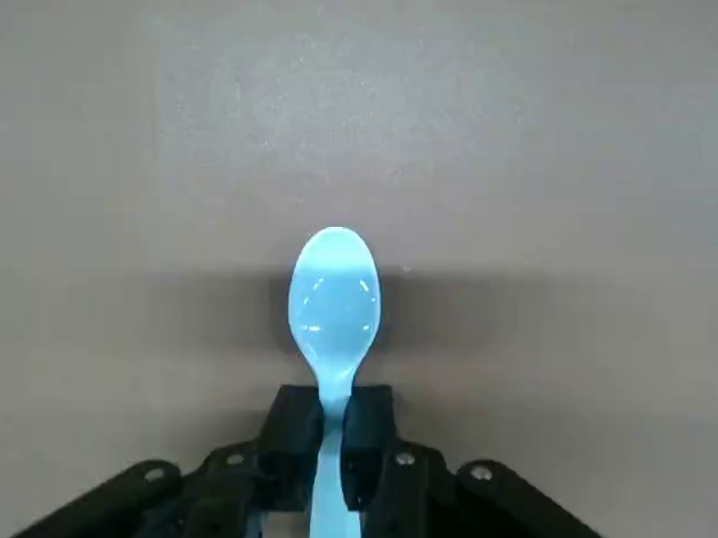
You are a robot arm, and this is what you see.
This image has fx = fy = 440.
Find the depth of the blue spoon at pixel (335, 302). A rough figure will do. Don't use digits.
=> One hundred forty-five millimetres
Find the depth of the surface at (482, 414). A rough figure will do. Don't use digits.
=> One hundred fifty-six millimetres
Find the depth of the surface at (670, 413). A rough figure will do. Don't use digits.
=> One hundred fifty-five millimetres
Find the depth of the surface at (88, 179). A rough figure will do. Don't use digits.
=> One hundred forty-nine millimetres
